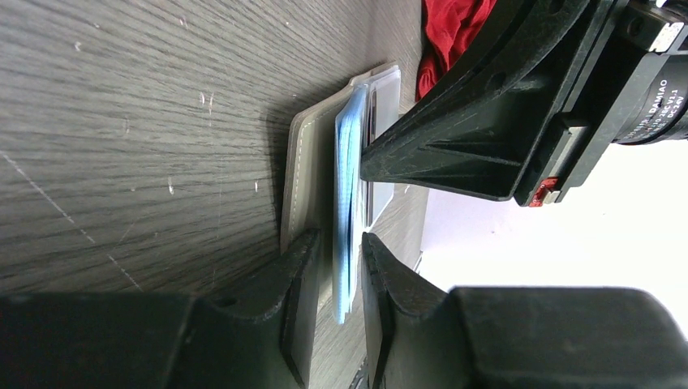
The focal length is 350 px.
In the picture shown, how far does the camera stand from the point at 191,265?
8.8cm

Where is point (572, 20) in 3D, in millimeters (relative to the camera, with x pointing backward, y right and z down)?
(-119, 79, -61)

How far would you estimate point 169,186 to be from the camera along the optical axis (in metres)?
0.078

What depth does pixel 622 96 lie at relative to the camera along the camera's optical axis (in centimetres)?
13.1

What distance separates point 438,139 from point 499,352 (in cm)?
15.0

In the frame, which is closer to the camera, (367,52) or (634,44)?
(634,44)

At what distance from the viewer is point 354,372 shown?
0.296 meters

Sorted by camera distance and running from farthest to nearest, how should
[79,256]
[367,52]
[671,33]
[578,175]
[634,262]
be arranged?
[634,262] → [367,52] → [578,175] → [671,33] → [79,256]

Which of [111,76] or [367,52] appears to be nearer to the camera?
[111,76]

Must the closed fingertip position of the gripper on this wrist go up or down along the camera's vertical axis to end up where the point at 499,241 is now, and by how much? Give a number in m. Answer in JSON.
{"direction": "down", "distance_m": 0.067}

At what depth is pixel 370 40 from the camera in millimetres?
198

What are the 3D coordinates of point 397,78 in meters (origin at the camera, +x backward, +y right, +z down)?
(-0.243, 0.038, -0.082)

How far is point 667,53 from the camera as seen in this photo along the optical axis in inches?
4.63

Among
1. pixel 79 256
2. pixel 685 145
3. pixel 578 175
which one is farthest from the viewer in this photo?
pixel 685 145

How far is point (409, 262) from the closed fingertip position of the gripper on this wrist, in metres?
0.411

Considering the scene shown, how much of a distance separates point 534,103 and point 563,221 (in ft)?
1.897

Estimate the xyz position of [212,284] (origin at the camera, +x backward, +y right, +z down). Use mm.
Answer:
(-97, -37, 24)

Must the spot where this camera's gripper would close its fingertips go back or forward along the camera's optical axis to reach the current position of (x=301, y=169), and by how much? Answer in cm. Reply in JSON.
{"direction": "back", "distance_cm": 2.7}

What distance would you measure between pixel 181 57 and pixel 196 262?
49 mm

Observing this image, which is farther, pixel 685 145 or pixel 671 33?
pixel 685 145

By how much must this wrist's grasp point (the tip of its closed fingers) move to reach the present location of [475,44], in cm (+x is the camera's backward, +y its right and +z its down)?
(-1.4, 6.5, -8.9)

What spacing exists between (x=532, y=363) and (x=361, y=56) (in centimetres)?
18.2

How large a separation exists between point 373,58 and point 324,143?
0.099 meters

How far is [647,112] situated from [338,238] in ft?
0.463

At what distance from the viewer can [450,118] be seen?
0.516 ft

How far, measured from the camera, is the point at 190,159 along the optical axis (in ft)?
0.270

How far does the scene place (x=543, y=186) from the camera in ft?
0.546
